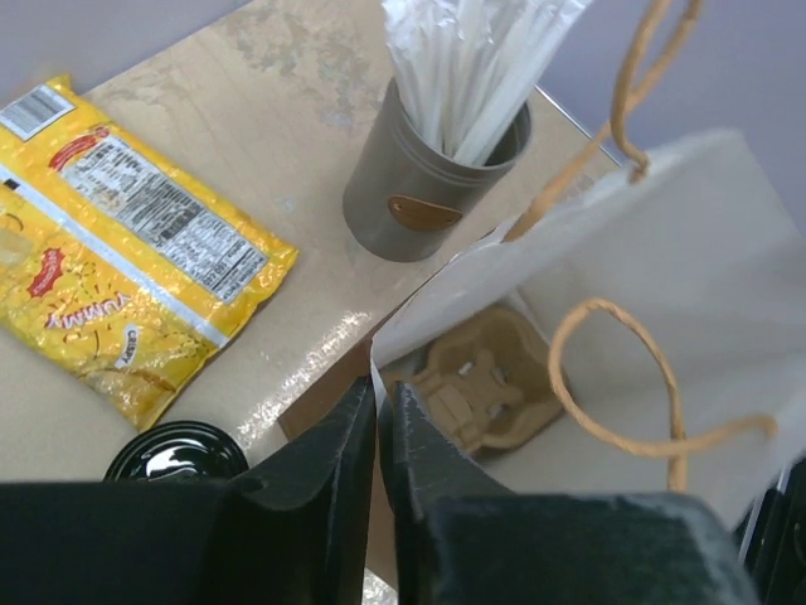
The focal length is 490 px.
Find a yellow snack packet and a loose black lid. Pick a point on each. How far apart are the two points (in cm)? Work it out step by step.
Yellow snack packet: at (125, 252), depth ≈ 34.8 cm
Loose black lid: at (176, 453), depth ≈ 33.1 cm
Gap across the image ≈ 14.5 cm
Depth gap = 34.8 − 33.1 = 1.7 cm
Straight-line distance = √(gap across the image² + depth gap²) = √(14.5² + 1.7²) = 14.6 cm
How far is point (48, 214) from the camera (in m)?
0.337
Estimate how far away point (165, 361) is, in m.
0.341
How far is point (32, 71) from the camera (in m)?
0.358
